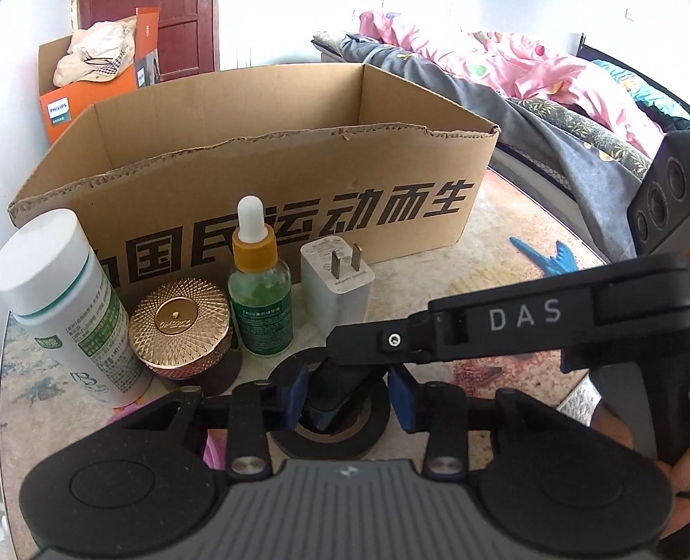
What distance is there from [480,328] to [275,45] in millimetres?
2106

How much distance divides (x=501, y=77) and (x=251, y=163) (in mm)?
769

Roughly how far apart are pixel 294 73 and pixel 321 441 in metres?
0.34

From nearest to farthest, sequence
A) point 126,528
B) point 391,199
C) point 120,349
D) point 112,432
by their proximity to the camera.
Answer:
1. point 126,528
2. point 112,432
3. point 120,349
4. point 391,199

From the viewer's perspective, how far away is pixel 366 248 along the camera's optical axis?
0.23 m

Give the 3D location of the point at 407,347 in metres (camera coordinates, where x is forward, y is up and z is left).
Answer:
(0.111, -0.023, -0.021)

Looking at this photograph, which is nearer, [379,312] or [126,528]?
[126,528]

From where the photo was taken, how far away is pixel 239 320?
0.17 meters

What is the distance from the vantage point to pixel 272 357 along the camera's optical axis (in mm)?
191

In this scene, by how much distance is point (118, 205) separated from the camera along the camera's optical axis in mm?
133

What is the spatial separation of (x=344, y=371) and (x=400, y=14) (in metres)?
1.10

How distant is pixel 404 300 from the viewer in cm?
23.1

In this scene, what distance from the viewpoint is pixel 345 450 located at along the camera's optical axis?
14.4cm

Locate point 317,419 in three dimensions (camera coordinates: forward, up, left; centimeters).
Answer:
(14.3, -6.3, 1.3)

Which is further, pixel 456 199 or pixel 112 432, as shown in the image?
pixel 456 199

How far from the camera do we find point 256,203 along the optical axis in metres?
0.13

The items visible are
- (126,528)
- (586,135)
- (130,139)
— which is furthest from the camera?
(586,135)

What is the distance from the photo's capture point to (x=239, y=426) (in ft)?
0.24

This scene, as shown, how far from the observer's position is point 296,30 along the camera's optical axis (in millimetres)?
1561

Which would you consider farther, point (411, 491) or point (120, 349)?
point (120, 349)

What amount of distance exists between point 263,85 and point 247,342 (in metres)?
0.27

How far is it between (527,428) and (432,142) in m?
0.17

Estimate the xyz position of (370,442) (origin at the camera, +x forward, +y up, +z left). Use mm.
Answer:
(148, -79, -12)
